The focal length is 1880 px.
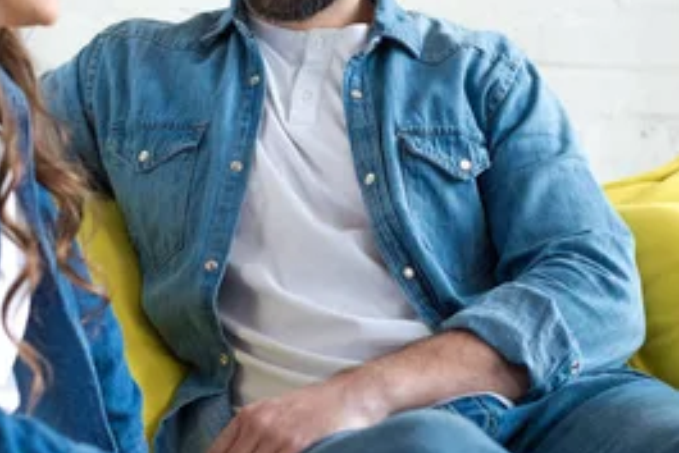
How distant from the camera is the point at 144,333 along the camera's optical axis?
6.50 ft

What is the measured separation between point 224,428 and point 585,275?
398 millimetres

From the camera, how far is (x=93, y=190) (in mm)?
2033

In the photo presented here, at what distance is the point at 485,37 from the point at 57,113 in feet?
1.63

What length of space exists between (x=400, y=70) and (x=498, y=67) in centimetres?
11

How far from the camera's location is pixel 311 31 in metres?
2.11

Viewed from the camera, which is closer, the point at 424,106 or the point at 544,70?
the point at 424,106

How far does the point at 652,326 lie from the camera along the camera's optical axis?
210 centimetres

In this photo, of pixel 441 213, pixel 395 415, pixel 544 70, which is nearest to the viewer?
pixel 395 415

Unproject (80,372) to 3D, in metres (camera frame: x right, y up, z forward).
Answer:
(-0.21, -0.12, 1.50)

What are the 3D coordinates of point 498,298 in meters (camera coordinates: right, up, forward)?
(0.16, -0.07, 1.87)

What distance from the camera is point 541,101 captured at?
6.86 ft

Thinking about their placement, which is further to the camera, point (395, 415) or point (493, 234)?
point (493, 234)

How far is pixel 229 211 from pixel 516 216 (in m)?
0.30

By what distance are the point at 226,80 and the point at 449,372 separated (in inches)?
17.6

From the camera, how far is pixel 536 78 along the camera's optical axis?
2118mm

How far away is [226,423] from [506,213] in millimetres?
386

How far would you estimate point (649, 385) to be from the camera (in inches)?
74.8

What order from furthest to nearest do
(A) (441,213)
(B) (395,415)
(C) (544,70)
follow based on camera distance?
(C) (544,70) > (A) (441,213) > (B) (395,415)

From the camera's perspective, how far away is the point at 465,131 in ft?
6.68

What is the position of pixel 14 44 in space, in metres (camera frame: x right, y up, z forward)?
(-0.28, 0.16, 1.60)

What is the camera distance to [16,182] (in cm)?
145
